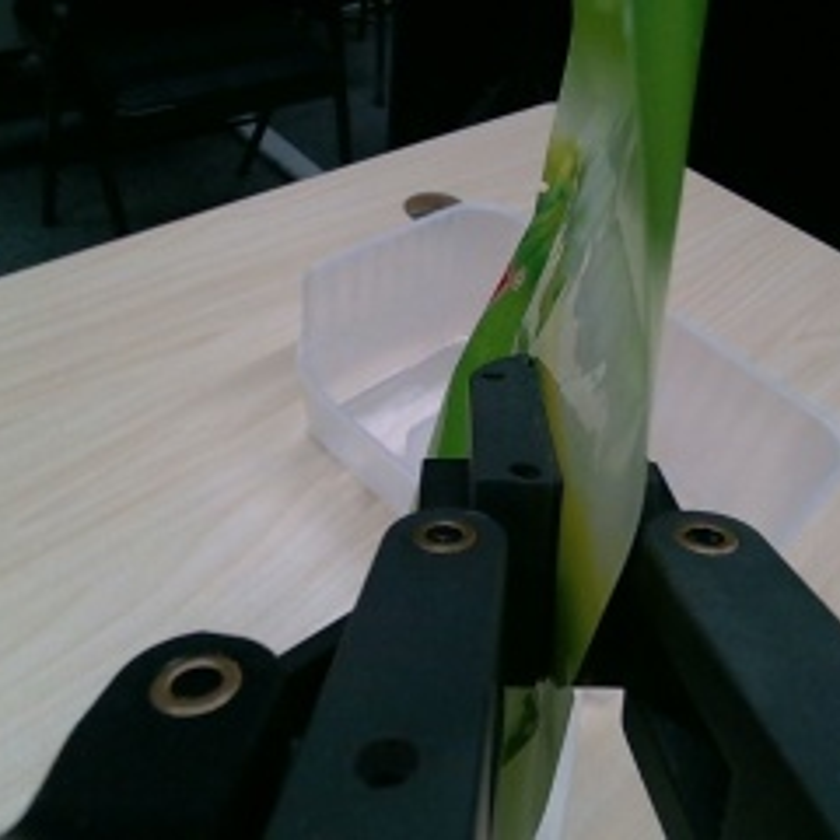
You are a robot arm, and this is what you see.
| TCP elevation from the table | 23.0 centimeters |
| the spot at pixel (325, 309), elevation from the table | 6.6 centimeters |
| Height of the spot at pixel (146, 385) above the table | 0.0 centimeters |
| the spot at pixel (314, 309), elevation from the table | 7.0 centimeters |
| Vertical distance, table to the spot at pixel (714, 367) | 8.3 centimeters |
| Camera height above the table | 31.0 centimeters |
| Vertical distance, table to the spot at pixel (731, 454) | 4.6 centimeters |
